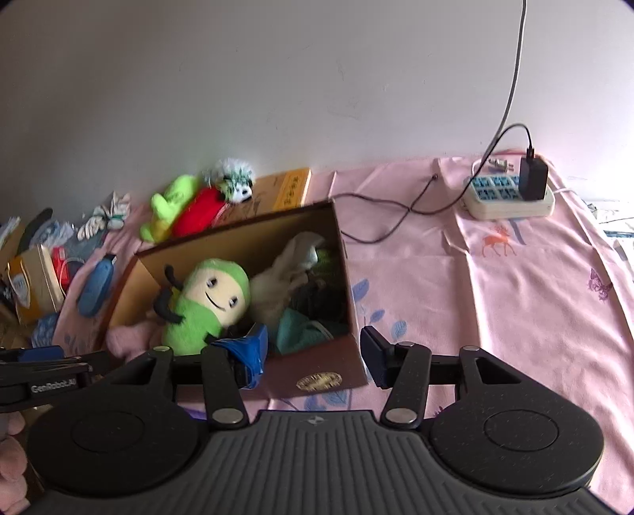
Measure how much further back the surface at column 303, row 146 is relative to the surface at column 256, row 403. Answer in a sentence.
Subtracting the depth of the surface at column 256, row 403 from that of the surface at column 303, row 146 gives 316 mm.
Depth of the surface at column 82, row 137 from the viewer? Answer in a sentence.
The depth of the surface at column 82, row 137 is 604 mm.
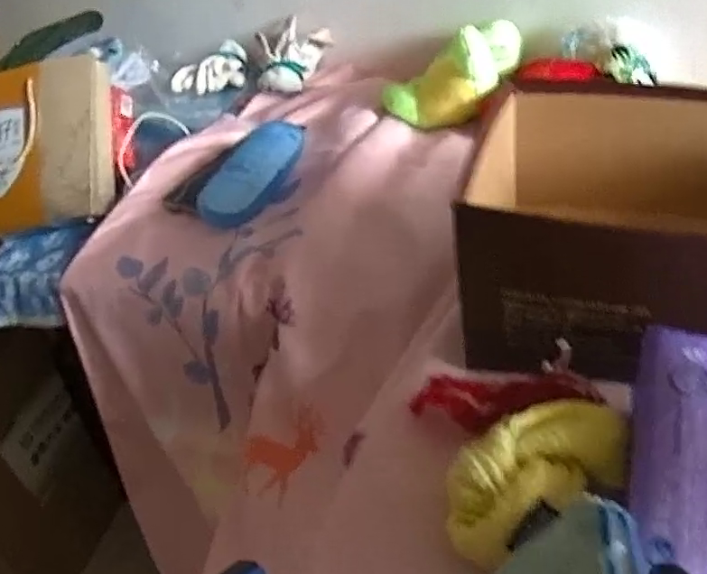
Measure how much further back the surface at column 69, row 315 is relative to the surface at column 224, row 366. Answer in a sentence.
Subtracting the depth of the surface at column 224, row 366 from that of the surface at column 69, row 315 gives 98 mm.
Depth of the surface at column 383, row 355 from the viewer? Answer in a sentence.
The depth of the surface at column 383, row 355 is 444 mm.
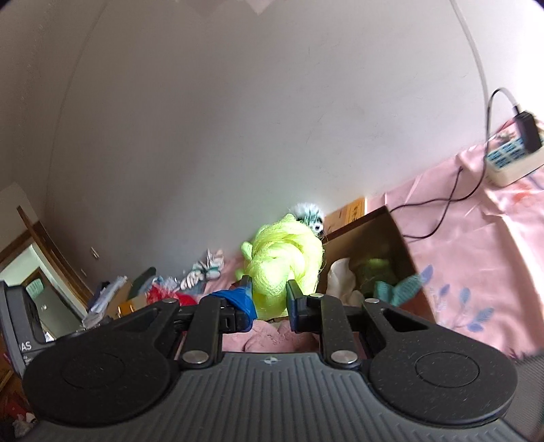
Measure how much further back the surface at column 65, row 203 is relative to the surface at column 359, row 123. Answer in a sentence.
Subtracting the depth of the surface at column 359, row 123 from that of the surface at column 65, row 203 gives 716 mm.
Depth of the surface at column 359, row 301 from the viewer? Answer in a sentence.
The depth of the surface at column 359, row 301 is 323 mm.
